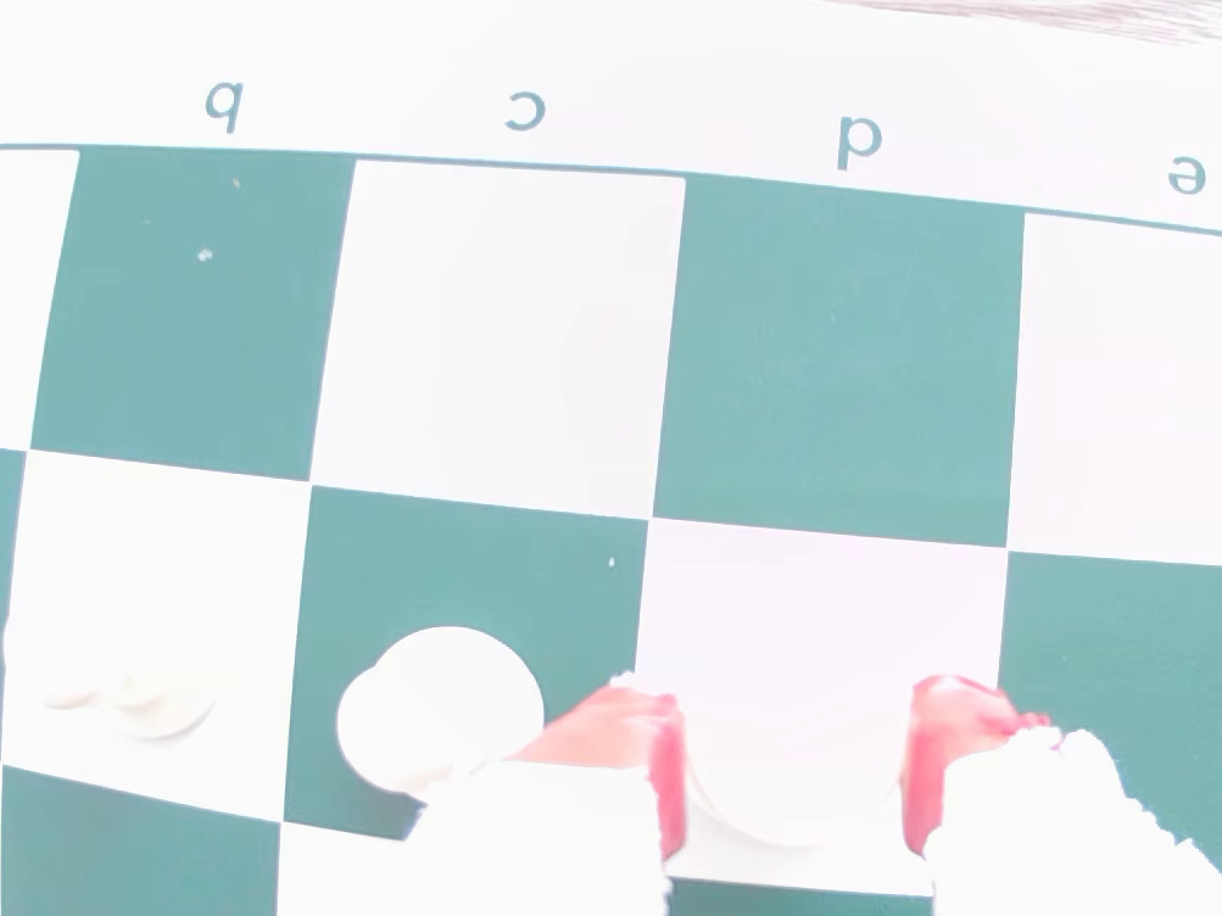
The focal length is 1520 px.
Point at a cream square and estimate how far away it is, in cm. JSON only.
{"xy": [491, 401], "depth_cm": 15.9}
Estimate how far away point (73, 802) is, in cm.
15.1
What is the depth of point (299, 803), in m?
0.15
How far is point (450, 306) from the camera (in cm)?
16.0
